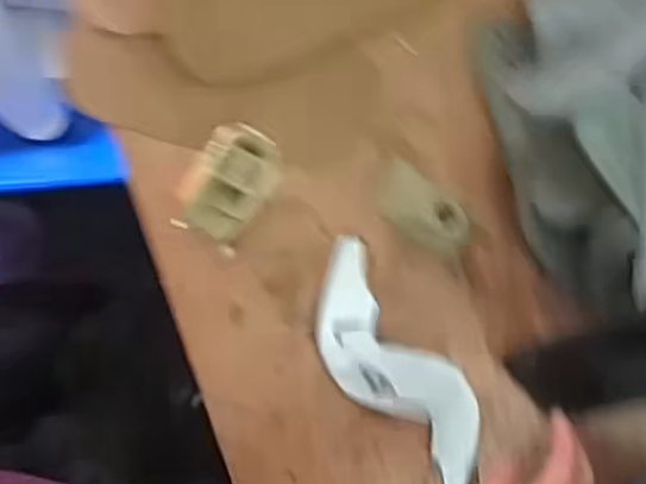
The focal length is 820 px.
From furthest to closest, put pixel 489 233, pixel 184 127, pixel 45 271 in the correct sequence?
pixel 45 271, pixel 489 233, pixel 184 127

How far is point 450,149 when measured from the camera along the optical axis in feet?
2.24

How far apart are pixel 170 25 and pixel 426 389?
1.148 feet

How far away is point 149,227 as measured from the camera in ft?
2.08

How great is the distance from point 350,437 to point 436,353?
9.8 cm

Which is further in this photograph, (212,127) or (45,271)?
(45,271)

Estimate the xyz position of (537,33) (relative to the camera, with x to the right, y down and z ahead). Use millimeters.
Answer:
(164, -160, 639)

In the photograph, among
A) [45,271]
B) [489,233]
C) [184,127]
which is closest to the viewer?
[184,127]

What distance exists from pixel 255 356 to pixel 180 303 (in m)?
0.07

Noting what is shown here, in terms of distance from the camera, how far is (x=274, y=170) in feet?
2.06

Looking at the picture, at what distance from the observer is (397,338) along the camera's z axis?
0.68 meters

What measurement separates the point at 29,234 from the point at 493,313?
794 mm

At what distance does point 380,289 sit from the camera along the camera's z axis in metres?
0.67

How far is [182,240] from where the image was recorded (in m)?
0.63

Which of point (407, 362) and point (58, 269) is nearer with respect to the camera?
point (407, 362)

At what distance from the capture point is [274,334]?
652 mm

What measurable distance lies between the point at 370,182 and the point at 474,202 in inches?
3.62

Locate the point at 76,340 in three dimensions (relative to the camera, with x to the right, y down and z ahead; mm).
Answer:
(-375, 150, 1236)

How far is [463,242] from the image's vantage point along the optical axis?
66.9 centimetres

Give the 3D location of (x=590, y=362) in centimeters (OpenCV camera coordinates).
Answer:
(27.6, 12.5, 85.9)

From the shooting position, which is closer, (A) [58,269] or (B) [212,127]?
(B) [212,127]

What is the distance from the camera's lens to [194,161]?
0.63m

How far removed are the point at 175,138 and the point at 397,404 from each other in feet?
0.91
